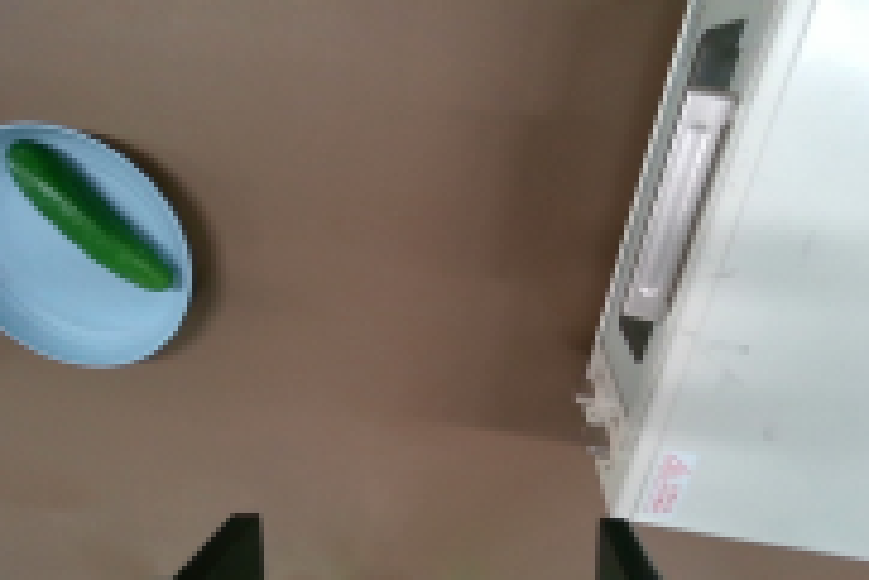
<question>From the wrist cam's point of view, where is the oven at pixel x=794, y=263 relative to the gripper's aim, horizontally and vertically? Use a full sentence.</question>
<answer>Aiming the tool tip at the oven at pixel x=794, y=263 without moving forward requires 184mm right and 65mm up.</answer>
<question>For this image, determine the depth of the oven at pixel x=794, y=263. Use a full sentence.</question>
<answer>The distance between the lens and the oven at pixel x=794, y=263 is 310mm.</answer>
